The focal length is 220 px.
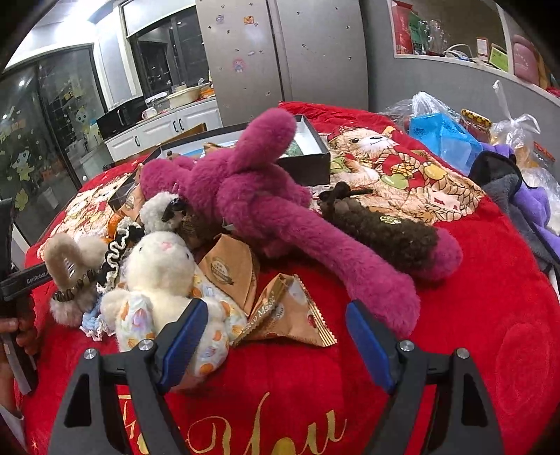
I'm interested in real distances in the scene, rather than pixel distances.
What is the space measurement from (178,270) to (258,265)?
0.059 m

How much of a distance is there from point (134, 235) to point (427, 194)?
11.56 inches

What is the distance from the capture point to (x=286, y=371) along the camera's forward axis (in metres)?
0.108

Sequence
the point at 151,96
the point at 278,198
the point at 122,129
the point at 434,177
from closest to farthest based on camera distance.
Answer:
1. the point at 278,198
2. the point at 434,177
3. the point at 122,129
4. the point at 151,96

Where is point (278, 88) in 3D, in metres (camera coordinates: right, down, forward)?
(0.012, -0.860, 0.988)

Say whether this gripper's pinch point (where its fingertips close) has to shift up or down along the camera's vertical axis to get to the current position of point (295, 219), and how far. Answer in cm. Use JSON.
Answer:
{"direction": "up", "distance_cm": 5.0}

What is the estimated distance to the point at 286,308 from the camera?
0.108m

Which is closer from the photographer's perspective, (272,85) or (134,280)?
(134,280)

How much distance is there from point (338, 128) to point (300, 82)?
2.982 ft

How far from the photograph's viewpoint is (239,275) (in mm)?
134

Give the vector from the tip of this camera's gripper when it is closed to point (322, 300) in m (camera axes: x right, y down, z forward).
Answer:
(0.030, 0.003, 0.010)

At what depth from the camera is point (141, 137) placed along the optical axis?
1489 mm

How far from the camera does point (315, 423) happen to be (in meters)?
0.081

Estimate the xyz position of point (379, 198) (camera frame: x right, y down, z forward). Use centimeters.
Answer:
(11.1, -4.6, 20.8)

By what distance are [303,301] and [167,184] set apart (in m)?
0.150

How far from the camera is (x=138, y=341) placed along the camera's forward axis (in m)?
0.077

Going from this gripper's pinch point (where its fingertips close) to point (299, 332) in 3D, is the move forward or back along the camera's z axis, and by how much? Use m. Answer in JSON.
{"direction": "back", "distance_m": 0.019}

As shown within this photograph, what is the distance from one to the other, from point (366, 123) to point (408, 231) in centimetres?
39.7

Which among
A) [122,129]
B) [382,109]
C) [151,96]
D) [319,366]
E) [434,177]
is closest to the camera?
[319,366]

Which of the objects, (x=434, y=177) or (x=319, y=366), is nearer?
(x=319, y=366)

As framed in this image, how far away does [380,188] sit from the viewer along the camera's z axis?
22.2 cm

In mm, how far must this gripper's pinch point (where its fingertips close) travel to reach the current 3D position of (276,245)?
36

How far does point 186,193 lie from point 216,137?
0.294 metres

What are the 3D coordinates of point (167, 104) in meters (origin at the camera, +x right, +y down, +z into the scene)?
(-1.011, -1.288, 1.522)

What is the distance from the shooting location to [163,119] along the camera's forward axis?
4.626 feet

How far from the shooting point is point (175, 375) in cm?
6.6

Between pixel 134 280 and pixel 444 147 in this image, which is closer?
pixel 134 280
